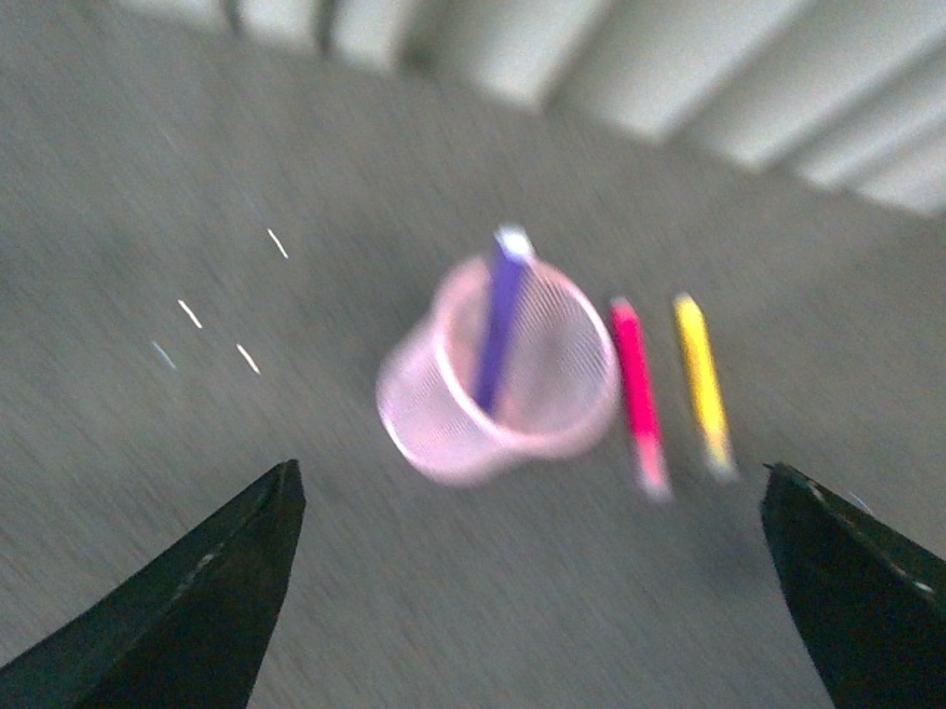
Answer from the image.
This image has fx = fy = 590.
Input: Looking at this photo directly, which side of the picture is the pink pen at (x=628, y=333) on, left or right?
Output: Right
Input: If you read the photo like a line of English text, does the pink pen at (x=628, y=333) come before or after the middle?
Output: After
